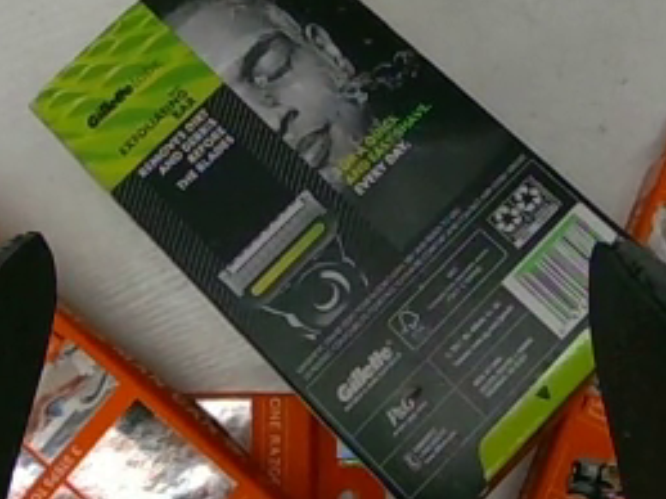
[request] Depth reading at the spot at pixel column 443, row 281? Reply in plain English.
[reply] The depth is 284 millimetres.
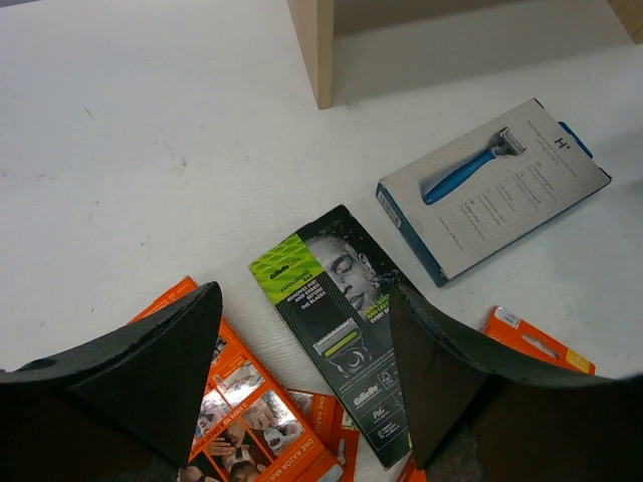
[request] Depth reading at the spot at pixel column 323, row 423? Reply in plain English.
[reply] The depth is 312 millimetres.
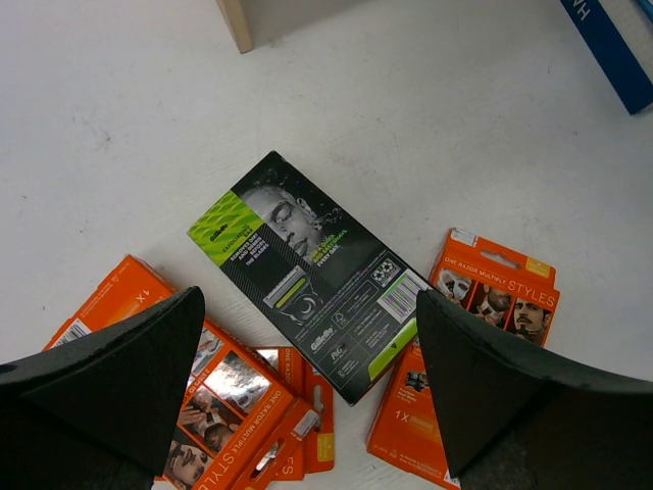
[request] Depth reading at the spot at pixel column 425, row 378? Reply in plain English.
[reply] The depth is 311 millimetres.
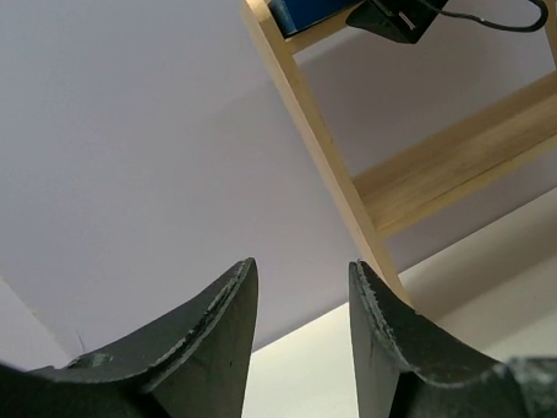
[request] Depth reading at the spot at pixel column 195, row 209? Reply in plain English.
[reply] The depth is 747 millimetres.
